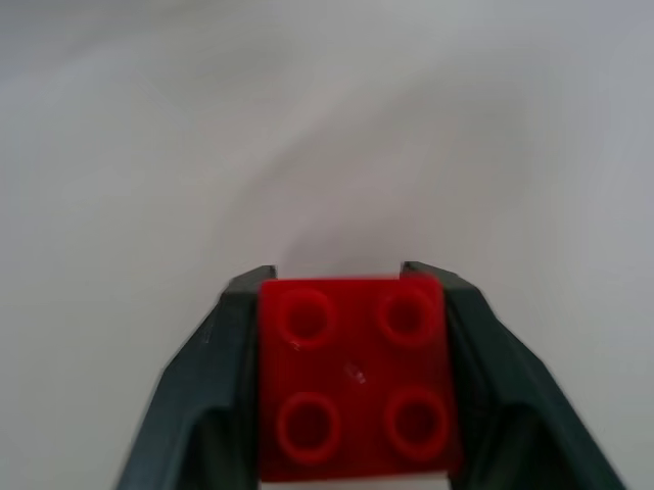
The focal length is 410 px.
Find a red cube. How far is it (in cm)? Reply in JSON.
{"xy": [358, 395], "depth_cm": 6.3}
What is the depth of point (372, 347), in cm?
6.5
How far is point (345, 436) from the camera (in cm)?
6.1
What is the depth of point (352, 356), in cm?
6.4
